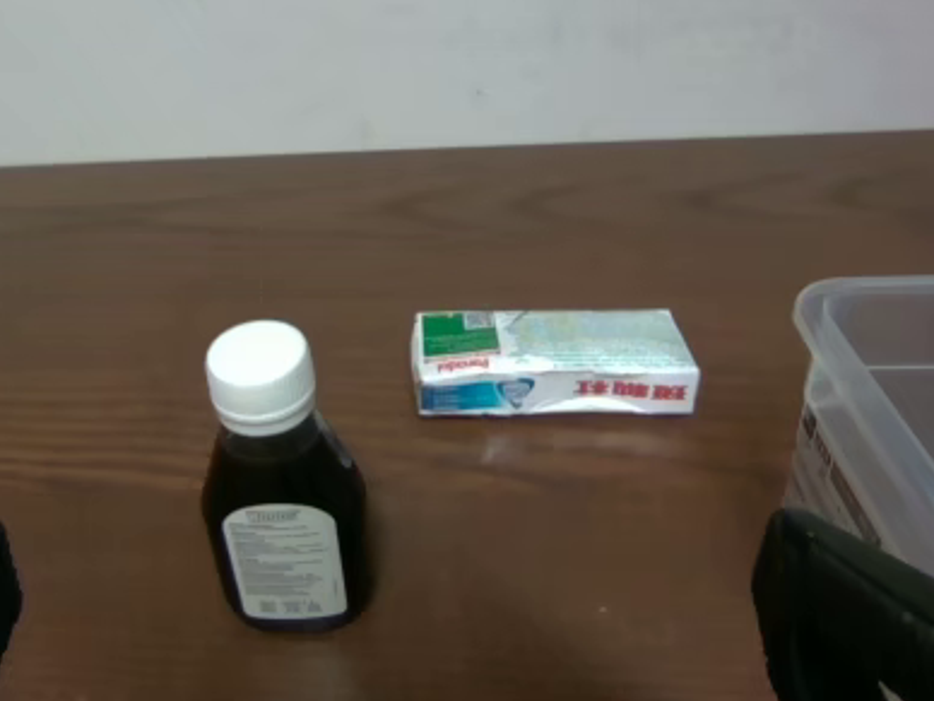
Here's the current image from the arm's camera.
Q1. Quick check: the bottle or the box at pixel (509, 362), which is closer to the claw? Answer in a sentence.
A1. Of the bottle and the box at pixel (509, 362), the fingers are closer to the bottle.

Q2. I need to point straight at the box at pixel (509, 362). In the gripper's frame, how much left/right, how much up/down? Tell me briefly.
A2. Shift 6.1 cm to the right and 10.8 cm down.

